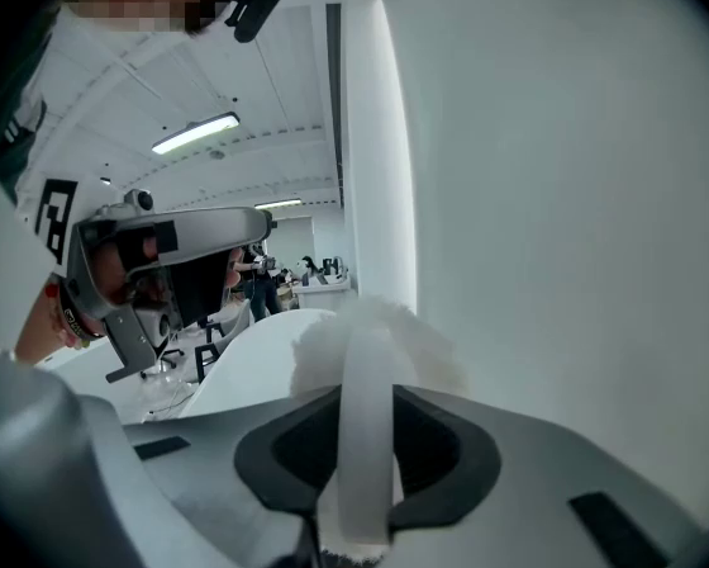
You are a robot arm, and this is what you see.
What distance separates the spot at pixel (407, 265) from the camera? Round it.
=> The depth is 22 in.
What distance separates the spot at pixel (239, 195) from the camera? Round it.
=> The depth is 144 in.
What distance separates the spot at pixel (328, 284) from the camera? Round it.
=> The depth is 61 in.
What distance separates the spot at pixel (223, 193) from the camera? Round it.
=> The depth is 138 in.
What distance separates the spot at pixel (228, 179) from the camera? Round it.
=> The depth is 117 in.
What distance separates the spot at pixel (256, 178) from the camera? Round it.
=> The depth is 124 in.
